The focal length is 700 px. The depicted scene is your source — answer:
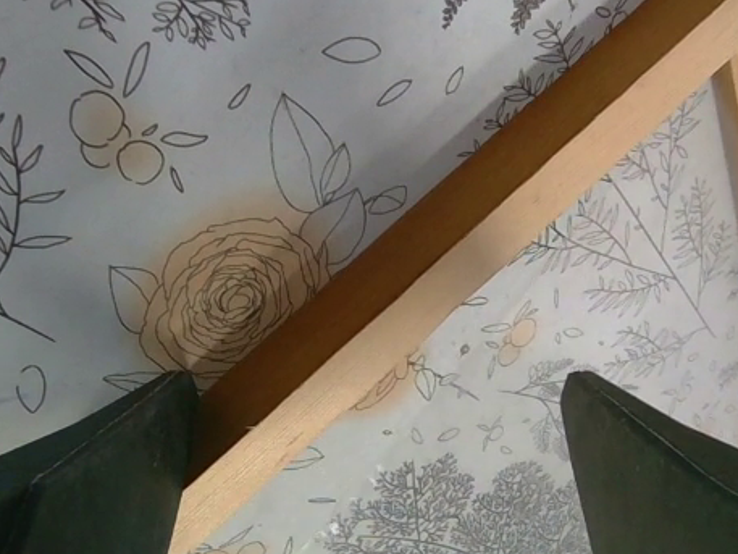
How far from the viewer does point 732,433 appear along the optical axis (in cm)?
30.5

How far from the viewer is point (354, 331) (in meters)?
0.149

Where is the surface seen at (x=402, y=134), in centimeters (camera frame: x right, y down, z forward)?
(0.7, -3.1, 15.0)

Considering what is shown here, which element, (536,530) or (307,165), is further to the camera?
(536,530)

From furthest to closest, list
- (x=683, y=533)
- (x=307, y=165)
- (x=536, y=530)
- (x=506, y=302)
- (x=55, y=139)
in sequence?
(x=536, y=530) > (x=506, y=302) > (x=307, y=165) > (x=55, y=139) > (x=683, y=533)

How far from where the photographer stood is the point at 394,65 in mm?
142

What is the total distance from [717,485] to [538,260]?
112mm

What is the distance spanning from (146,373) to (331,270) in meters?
0.045

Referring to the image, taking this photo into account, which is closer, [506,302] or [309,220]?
[309,220]

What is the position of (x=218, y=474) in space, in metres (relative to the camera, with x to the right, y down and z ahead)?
(-0.032, 0.042, 0.148)

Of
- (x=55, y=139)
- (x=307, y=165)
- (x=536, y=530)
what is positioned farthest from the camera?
(x=536, y=530)

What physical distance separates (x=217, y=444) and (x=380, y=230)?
0.059m

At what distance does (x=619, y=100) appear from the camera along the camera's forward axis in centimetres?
15.5

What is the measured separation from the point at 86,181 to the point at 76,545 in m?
0.062

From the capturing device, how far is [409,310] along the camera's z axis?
154 millimetres

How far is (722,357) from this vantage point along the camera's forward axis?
26.8cm

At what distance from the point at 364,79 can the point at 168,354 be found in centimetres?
6.9

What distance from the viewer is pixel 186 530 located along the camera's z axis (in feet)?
0.495

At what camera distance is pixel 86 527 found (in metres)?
0.093

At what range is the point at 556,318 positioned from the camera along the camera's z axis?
0.204 meters

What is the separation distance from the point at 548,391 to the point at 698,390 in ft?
0.294

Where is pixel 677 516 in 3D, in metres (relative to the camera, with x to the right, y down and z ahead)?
(0.041, 0.031, 0.089)

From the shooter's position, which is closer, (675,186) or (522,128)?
(522,128)
